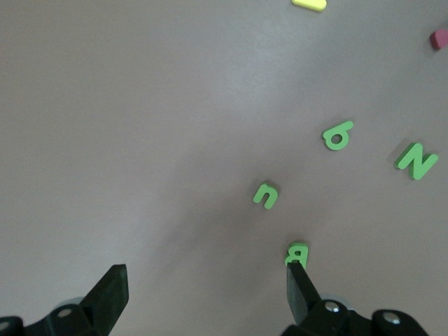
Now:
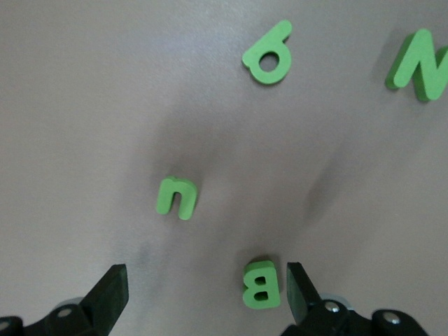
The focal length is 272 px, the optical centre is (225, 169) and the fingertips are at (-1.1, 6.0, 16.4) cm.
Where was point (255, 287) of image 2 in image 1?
[293, 256]
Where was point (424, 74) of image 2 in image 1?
[414, 165]
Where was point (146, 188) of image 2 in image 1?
[250, 186]
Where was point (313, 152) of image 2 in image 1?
[346, 190]
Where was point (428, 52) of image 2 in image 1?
[419, 155]
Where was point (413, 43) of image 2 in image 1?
[412, 148]
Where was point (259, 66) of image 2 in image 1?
[331, 140]
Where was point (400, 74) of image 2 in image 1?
[402, 162]
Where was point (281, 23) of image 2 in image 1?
[348, 122]
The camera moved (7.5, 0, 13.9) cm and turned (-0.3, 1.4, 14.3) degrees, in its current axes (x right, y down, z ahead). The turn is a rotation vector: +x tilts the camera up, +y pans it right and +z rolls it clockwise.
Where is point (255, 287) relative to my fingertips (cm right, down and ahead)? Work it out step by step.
Match in image 1: (293, 256)
Lens distortion: small
With the camera's turn undone = (293, 256) rotated by (0.3, -1.4, -14.3) degrees = (305, 235)
Shift in y = 235 - 287 = -52 px
Pixels from centre = 235 - 169 = 66 px
Depth = (focal length * move down - pixels from centre * move ahead) / shift = (272 * 0 - 66 * 13.9) / (-52) = (0 - 917.4) / (-52) = -917.4 / (-52) = 17.6 cm
Right of the camera = (x - centre x) * depth / focal length = (255 - 225) * 17.6 / 272 = 1.9 cm
Down from the camera = (y - centre y) * depth / focal length = (287 - 169) * 17.6 / 272 = 7.6 cm
Offset = (right, down, depth) - fingertips = (1.9, 7.6, 17.6) - (-1.1, 6.0, 16.4) = (3.0, 1.6, 1.2) cm
Between the fingers? no
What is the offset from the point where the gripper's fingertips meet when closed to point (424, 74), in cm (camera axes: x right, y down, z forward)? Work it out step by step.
Match in image 1: (414, 165)
Lens distortion: small
With the camera's turn undone = (414, 165) rotated by (0.3, -1.4, -14.3) degrees = (398, 119)
Shift in y = 119 - 74 = 45 px
Pixels from centre = 119 - 169 = -50 px
Depth = (focal length * move down - pixels from centre * move ahead) / shift = (272 * 0 - (-50) * 13.9) / 45 = (0 - (-695)) / 45 = 695 / 45 = 15.4 cm
Right of the camera = (x - centre x) * depth / focal length = (424 - 225) * 15.4 / 272 = 11.3 cm
Down from the camera = (y - centre y) * depth / focal length = (74 - 169) * 15.4 / 272 = -5.4 cm
Offset = (right, down, depth) - fingertips = (11.3, -5.4, 15.4) - (-1.1, 6.0, 16.4) = (12.4, -11.4, -1.0) cm
Between the fingers? no
